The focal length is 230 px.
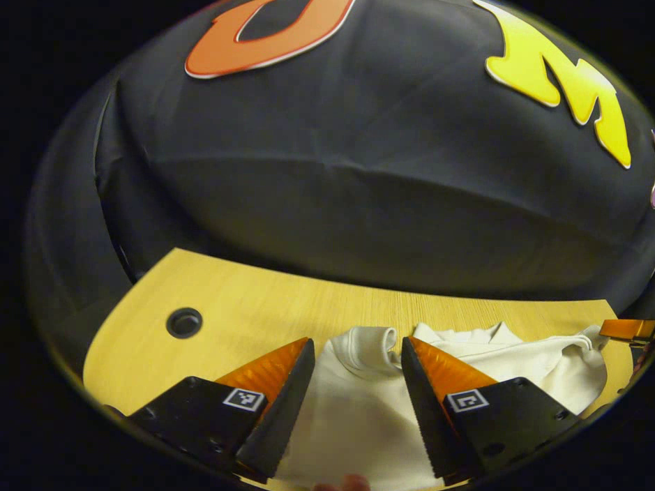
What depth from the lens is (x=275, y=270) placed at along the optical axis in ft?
1.09

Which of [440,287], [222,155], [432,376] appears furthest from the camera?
[440,287]

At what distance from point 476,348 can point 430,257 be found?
14.7 centimetres

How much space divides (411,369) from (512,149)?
270mm

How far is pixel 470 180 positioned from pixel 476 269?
14.6 centimetres

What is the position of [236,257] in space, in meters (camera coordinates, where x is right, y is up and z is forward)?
(-0.146, -0.021, 0.336)

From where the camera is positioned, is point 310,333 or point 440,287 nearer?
point 310,333

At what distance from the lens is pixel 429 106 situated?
0.17m

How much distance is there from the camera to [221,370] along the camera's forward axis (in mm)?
162

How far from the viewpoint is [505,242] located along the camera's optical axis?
0.23 metres

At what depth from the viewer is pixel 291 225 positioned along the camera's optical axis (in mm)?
285

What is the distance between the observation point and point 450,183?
0.21 m

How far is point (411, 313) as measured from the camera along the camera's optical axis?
242 mm

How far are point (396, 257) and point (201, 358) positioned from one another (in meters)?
0.27

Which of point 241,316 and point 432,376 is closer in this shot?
point 432,376

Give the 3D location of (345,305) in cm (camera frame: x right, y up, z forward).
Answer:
(2.0, -8.0, 25.4)

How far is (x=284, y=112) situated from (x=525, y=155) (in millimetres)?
285

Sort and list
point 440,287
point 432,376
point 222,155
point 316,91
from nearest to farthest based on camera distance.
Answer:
point 432,376
point 316,91
point 222,155
point 440,287

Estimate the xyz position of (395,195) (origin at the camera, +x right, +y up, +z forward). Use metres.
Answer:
(0.075, 0.064, 0.235)

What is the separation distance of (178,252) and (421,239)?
14.72 inches

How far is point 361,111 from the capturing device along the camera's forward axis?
0.633ft

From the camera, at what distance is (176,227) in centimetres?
33.8

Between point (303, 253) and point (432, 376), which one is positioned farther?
point (303, 253)
